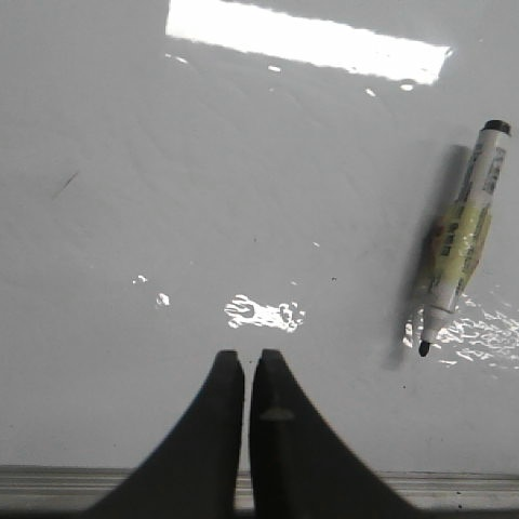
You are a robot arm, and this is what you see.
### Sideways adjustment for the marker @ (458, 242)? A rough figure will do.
0.11m right

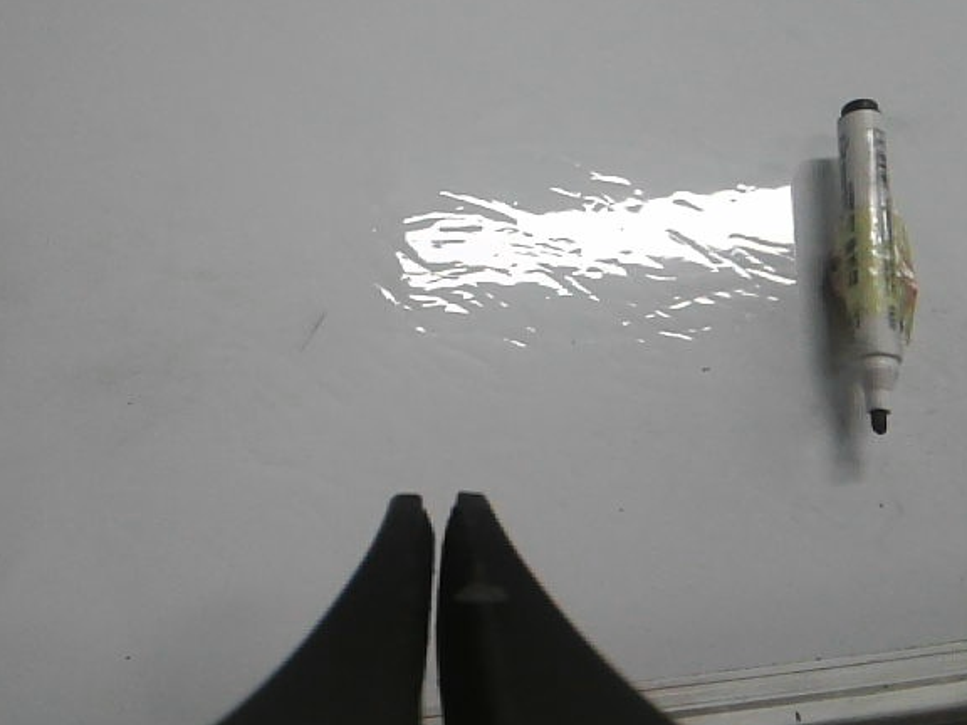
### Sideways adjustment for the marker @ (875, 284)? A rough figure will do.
0.15m right

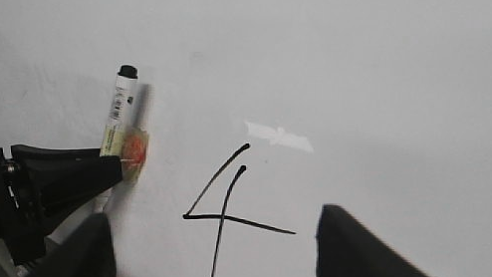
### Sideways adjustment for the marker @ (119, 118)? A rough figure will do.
0.07m left

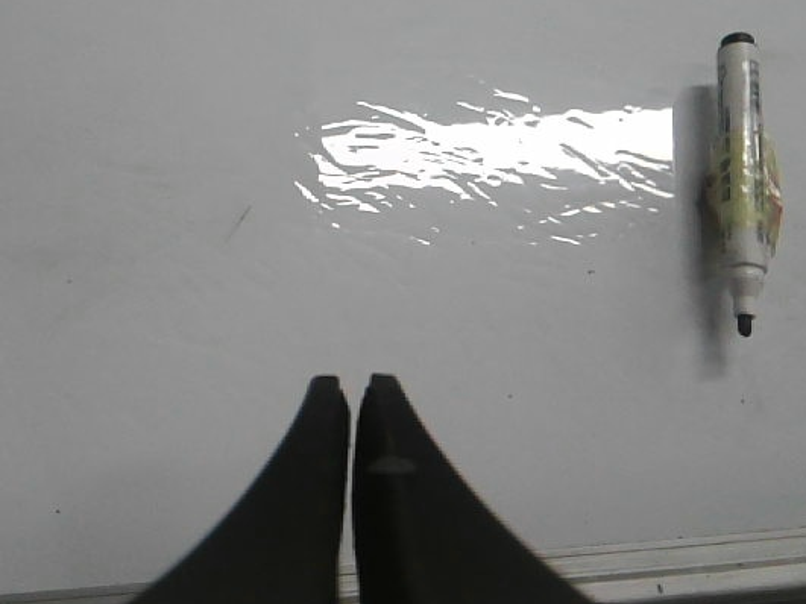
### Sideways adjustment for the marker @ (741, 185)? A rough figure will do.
0.15m right

